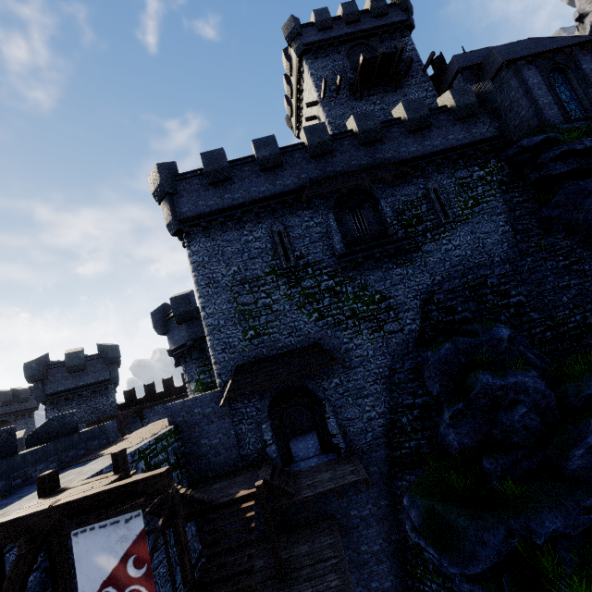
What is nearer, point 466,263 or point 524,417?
point 524,417

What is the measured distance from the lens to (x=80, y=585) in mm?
4430

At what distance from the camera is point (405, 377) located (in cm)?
1466

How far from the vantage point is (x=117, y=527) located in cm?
458

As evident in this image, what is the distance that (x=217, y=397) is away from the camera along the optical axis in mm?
14820

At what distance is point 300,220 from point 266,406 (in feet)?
33.2

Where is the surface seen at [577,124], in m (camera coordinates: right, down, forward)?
(16.68, -10.16, 17.53)

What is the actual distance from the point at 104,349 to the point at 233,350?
19.6 metres

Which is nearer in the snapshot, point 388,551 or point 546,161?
point 388,551

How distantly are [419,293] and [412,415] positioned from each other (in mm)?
6236

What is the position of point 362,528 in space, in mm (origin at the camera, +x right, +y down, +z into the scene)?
(3069, 10794, 13734)

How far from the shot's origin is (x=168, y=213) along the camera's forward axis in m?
16.3

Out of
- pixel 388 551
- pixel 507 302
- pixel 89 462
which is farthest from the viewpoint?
pixel 507 302

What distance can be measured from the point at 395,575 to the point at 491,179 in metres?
21.0

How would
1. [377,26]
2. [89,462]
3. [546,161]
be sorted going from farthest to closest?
[377,26]
[546,161]
[89,462]

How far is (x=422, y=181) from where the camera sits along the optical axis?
1727 cm

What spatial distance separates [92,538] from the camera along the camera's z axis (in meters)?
4.55

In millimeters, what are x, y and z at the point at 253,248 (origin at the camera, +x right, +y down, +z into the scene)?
(-2339, -2648, 16453)

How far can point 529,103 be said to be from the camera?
18188mm

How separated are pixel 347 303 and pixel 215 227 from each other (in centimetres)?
848

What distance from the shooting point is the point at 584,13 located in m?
70.1

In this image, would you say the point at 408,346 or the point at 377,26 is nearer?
the point at 408,346

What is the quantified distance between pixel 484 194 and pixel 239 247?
1442 cm
